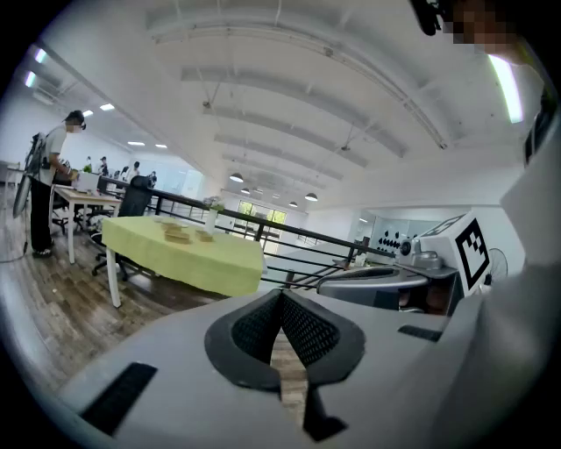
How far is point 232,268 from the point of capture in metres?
0.69

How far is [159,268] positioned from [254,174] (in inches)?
233.59

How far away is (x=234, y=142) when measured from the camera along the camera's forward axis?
4311 millimetres

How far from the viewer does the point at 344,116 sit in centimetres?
219.9

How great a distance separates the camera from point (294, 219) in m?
6.33

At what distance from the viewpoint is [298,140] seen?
145.14 inches

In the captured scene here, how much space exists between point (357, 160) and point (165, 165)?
705.8 cm

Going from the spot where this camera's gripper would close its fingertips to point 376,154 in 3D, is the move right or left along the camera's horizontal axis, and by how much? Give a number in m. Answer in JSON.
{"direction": "right", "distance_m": 2.662}

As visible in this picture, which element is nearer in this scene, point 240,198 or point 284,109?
point 284,109

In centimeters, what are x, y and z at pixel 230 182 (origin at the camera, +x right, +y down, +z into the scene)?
(-244.5, -203.3, 613.4)

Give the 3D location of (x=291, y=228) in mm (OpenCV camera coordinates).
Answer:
(133, 54, 1626)

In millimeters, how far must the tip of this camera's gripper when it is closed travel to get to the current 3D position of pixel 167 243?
835

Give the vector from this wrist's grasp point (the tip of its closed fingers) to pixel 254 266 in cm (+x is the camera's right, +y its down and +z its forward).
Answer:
(-16.2, 19.6, 64.5)

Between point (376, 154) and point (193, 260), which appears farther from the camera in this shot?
point (376, 154)

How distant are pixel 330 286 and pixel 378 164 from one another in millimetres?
4733

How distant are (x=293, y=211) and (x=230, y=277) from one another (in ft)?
19.04

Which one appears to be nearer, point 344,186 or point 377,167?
point 377,167

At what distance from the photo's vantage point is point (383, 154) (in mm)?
2829

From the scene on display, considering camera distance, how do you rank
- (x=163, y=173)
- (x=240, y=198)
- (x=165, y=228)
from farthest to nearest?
(x=240, y=198), (x=163, y=173), (x=165, y=228)

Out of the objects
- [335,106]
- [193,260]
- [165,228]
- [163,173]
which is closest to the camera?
[193,260]

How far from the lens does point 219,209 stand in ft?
3.71

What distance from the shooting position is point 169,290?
109.0cm

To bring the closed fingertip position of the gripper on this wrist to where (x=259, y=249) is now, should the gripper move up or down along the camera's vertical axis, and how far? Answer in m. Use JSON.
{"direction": "down", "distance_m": 0.173}

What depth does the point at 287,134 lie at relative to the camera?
11.514 feet

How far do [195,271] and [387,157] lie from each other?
15.017 feet

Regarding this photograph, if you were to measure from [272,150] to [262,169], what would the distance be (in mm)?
1110

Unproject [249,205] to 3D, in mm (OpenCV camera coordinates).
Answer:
(-1526, -901, 6318)
